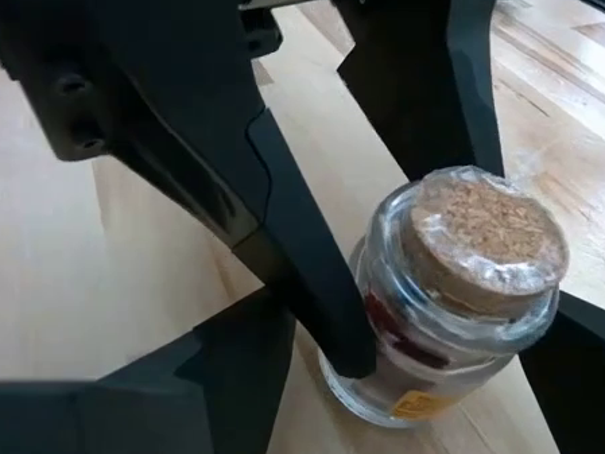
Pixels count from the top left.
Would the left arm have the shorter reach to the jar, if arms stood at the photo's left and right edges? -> no
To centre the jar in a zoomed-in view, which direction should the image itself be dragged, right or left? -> left
